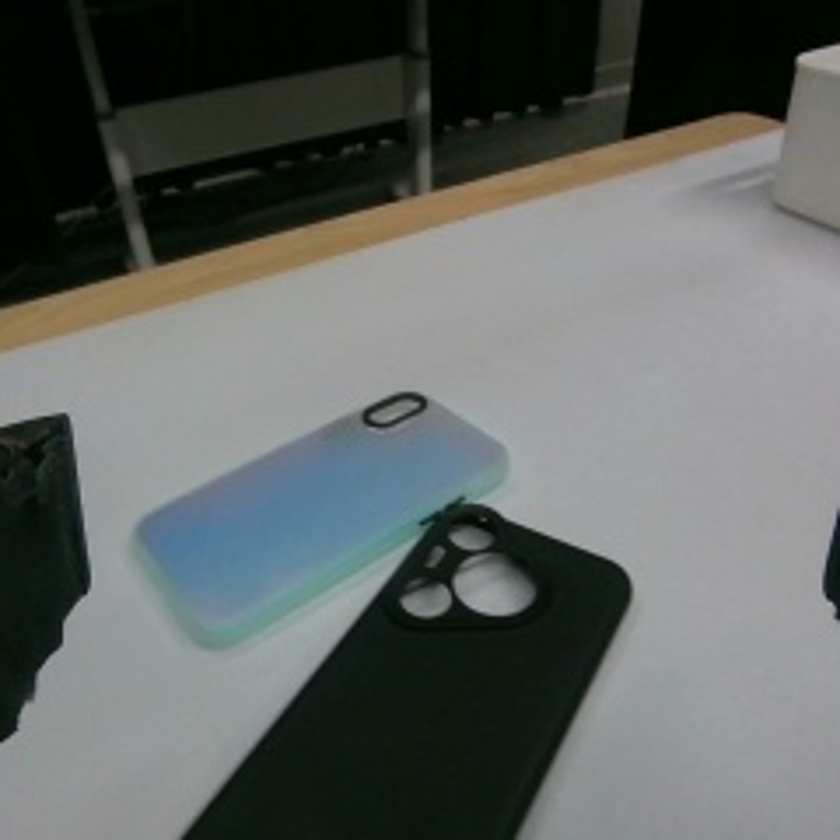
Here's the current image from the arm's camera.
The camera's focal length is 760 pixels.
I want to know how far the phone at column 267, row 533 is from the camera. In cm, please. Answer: 29.3 cm
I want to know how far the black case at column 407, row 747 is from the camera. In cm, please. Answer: 22.1 cm
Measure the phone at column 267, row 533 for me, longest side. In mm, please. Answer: 144 mm
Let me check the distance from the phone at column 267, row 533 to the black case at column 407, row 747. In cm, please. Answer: 10.2 cm
